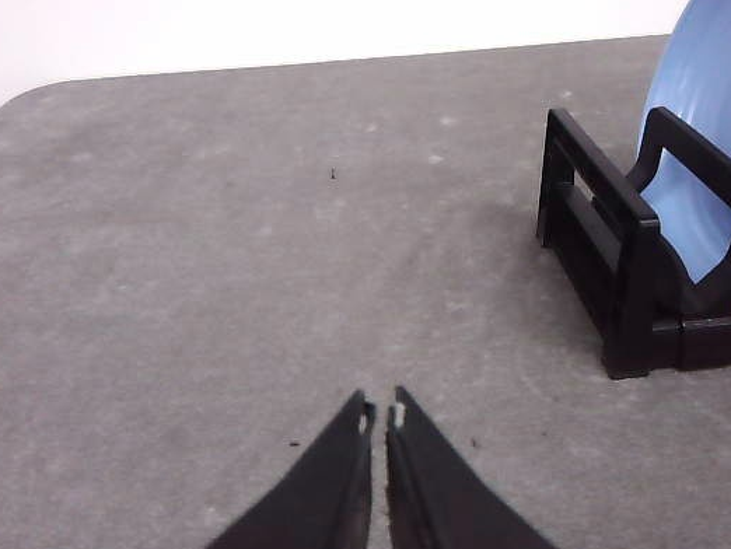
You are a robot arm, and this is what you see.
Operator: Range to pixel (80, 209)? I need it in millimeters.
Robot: Roughly 453 mm.
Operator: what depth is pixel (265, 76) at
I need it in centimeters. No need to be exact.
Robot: The camera is 67 cm from pixel (265, 76).
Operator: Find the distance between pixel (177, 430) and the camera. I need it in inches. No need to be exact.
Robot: 11 in.
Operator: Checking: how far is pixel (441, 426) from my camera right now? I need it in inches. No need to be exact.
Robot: Maybe 10 in.
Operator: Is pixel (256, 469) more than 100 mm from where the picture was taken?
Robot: Yes
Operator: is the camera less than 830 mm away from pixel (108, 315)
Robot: Yes
